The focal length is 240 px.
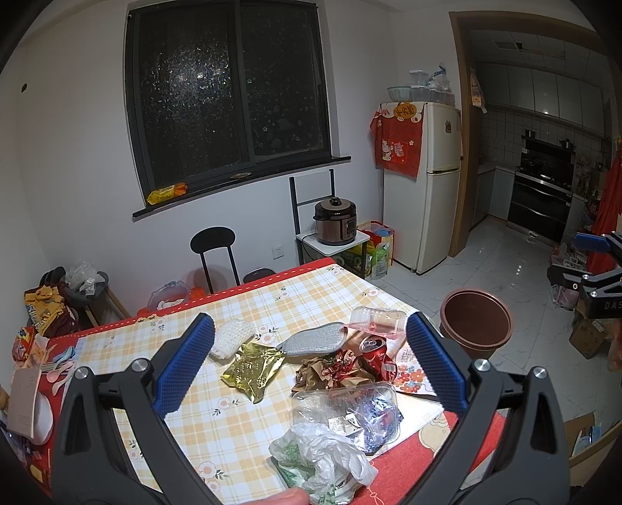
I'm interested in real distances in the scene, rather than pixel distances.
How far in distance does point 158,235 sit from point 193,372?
1431 mm

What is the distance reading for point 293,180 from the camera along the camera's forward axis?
159.6 cm

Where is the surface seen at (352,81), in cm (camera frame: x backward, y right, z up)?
(-152.1, 31.6, 130.2)

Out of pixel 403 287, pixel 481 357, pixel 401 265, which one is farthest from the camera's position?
pixel 401 265

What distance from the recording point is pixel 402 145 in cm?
156.2

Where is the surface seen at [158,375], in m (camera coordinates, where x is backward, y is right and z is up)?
(-0.063, -0.054, -0.045)

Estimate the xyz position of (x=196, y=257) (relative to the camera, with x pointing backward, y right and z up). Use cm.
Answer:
(-141.1, -73.7, -5.2)

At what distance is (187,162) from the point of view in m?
1.272

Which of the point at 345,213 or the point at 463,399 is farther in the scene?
the point at 345,213

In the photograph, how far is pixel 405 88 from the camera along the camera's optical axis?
4.455ft

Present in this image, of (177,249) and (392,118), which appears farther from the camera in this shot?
(392,118)

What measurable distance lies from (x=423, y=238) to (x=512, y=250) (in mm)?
1421

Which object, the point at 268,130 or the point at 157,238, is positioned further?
the point at 268,130

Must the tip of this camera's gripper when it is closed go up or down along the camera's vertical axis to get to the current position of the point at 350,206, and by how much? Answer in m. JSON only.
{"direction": "up", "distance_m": 0.300}

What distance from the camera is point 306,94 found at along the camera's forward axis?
1548 mm

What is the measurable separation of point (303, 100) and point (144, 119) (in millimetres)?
1134

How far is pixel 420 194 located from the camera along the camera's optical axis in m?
1.596

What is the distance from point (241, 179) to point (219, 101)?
551 mm

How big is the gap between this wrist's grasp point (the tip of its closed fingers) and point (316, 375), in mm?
364

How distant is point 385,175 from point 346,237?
0.720 m

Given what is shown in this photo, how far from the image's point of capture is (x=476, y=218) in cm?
245.7

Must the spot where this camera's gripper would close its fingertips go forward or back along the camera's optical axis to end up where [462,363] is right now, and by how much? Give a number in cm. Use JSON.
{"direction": "back", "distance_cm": 6.2}

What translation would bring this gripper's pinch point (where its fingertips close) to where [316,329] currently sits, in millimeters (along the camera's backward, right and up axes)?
(-410, 12, -153)

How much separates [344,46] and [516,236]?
115.18 inches

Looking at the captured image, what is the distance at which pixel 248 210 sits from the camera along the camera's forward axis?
1509 mm

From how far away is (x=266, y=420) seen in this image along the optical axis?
377 mm

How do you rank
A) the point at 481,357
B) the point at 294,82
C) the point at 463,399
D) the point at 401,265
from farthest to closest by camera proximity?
1. the point at 401,265
2. the point at 294,82
3. the point at 481,357
4. the point at 463,399
